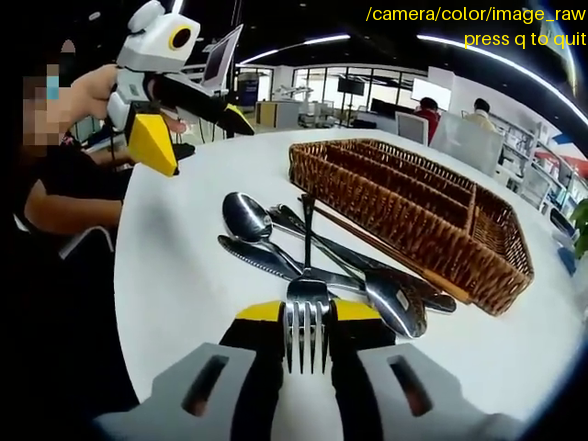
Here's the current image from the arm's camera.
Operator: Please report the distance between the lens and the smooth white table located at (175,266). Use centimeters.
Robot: 13.5
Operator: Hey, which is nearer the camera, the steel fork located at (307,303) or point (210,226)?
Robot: steel fork located at (307,303)
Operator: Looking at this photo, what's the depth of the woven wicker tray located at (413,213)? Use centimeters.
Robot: 15.3
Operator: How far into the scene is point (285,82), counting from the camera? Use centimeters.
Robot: 519.7
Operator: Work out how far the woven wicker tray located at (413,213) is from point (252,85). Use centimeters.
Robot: 653.9
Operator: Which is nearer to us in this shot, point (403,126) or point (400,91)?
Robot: point (403,126)
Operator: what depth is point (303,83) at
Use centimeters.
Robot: 515.1
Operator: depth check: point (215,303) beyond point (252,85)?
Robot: nope
